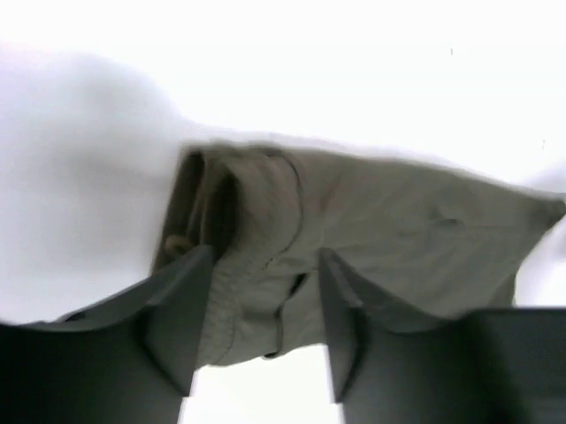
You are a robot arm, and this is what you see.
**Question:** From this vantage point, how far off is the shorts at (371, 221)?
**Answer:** 29.9 cm

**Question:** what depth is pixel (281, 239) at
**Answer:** 23.8 cm

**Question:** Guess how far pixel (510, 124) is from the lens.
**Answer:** 36.2 cm

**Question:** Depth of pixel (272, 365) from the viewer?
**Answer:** 39.9 cm

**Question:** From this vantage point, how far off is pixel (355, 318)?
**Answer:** 7.6 cm

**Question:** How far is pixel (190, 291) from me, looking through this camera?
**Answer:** 11.1 cm

